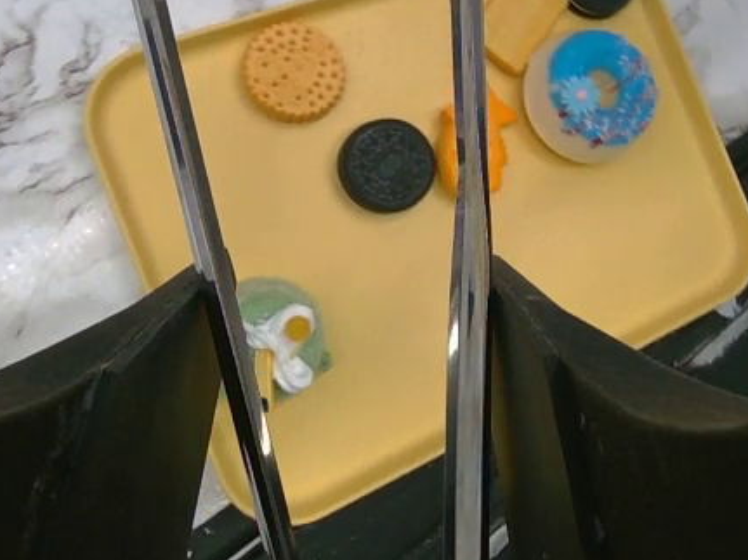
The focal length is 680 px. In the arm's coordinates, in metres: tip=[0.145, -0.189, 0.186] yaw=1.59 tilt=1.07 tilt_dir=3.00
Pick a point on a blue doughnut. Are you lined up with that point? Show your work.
Blue doughnut: pixel (615, 125)
Where the gripper would land if lowered vertically: (275, 288)
Offset right in the image ≈ 0.164 m
Offset up in the image ≈ 0.080 m
Image right, in the arm's axes = (cos(yaw), sin(yaw)) = (cos(1.59), sin(1.59)) = (-0.019, 1.000)
Image up, in the arm's axes = (-sin(yaw), cos(yaw)) = (-1.000, -0.019)
Move = offset right × image right + offset up × image up = 0.164 × (-0.019, 1.000) + 0.080 × (-1.000, -0.019) = (-0.083, 0.162) m
New position = tip + move = (0.145, -0.189) + (-0.083, 0.162) = (0.062, -0.027) m
Length of the move = √((-0.083)² + 0.162²) = 0.182 m
Lined up (within 0.02 m)? 0.182 ≥ 0.02, so no
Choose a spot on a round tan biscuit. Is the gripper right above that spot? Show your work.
Round tan biscuit: pixel (292, 63)
Where the gripper would land if lowered vertically: (275, 288)
Offset right in the image ≈ 0.007 m
Offset up in the image ≈ 0.105 m
Image right, in the arm's axes = (cos(yaw), sin(yaw)) = (cos(1.59), sin(1.59)) = (-0.019, 1.000)
Image up, in the arm's axes = (-sin(yaw), cos(yaw)) = (-1.000, -0.019)
Move = offset right × image right + offset up × image up = 0.007 × (-0.019, 1.000) + 0.105 × (-1.000, -0.019) = (-0.105, 0.005) m
New position = tip + move = (0.145, -0.189) + (-0.105, 0.005) = (0.040, -0.184) m
Length of the move = √((-0.105)² + 0.005²) = 0.105 m
Lined up (within 0.02 m)? 0.105 ≥ 0.02, so no
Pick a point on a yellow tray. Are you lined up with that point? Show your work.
Yellow tray: pixel (639, 241)
Where the gripper would land if lowered vertically: (275, 288)
Offset right in the image ≈ 0.198 m
Offset up in the image ≈ 0.026 m
Image right, in the arm's axes = (cos(yaw), sin(yaw)) = (cos(1.59), sin(1.59)) = (-0.019, 1.000)
Image up, in the arm's axes = (-sin(yaw), cos(yaw)) = (-1.000, -0.019)
Move = offset right × image right + offset up × image up = 0.198 × (-0.019, 1.000) + 0.026 × (-1.000, -0.019) = (-0.030, 0.198) m
New position = tip + move = (0.145, -0.189) + (-0.030, 0.198) = (0.115, 0.009) m
Length of the move = √((-0.030)² + 0.198²) = 0.200 m
Lined up (within 0.02 m)? 0.200 ≥ 0.02, so no
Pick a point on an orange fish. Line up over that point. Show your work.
Orange fish: pixel (500, 115)
Where the gripper would land if lowered vertically: (275, 288)
Offset right in the image ≈ 0.114 m
Offset up in the image ≈ 0.089 m
Image right, in the arm's axes = (cos(yaw), sin(yaw)) = (cos(1.59), sin(1.59)) = (-0.019, 1.000)
Image up, in the arm's axes = (-sin(yaw), cos(yaw)) = (-1.000, -0.019)
Move = offset right × image right + offset up × image up = 0.114 × (-0.019, 1.000) + 0.089 × (-1.000, -0.019) = (-0.091, 0.112) m
New position = tip + move = (0.145, -0.189) + (-0.091, 0.112) = (0.054, -0.077) m
Length of the move = √((-0.091)² + 0.112²) = 0.144 m
Lined up to begin with (within 0.02 m)? 0.144 ≥ 0.02, so no
